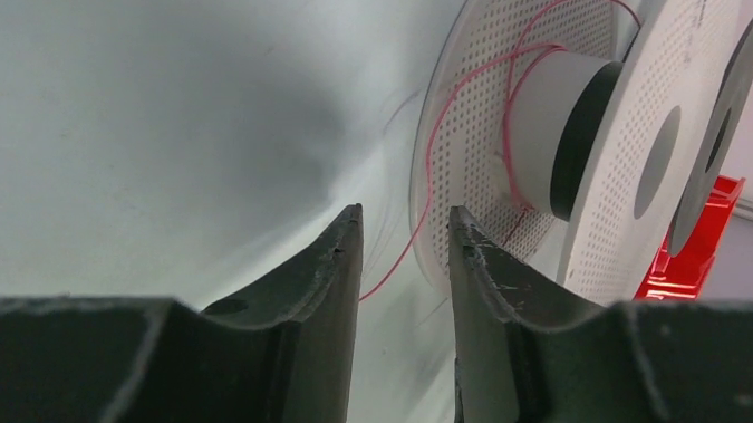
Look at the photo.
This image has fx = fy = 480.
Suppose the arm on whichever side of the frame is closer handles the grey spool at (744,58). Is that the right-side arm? yes
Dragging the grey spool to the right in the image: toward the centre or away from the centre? away from the centre
